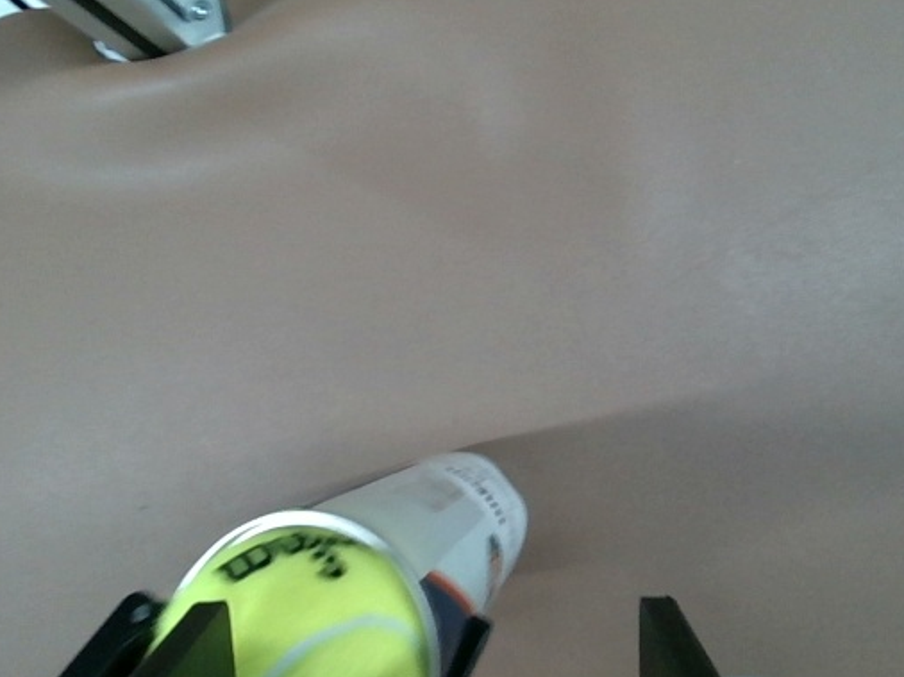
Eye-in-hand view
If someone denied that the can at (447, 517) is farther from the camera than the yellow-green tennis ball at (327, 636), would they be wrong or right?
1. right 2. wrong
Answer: 2.
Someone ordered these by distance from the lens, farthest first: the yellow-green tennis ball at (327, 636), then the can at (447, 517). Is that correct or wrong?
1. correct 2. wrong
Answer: 2.
